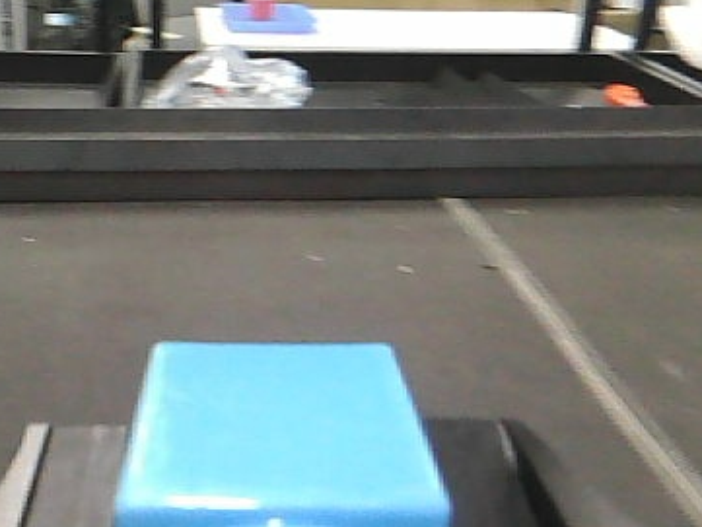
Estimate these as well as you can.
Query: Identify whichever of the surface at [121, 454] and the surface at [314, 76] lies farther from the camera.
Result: The surface at [314, 76] is deeper.
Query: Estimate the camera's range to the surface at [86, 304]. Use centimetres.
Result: 86 cm.
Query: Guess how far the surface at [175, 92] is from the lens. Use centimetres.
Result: I'd estimate 169 cm.
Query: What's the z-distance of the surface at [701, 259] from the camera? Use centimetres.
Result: The depth is 104 cm.
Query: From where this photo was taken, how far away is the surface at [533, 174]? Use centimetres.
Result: 117 cm.
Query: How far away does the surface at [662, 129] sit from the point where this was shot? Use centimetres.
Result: Roughly 148 cm from the viewpoint.
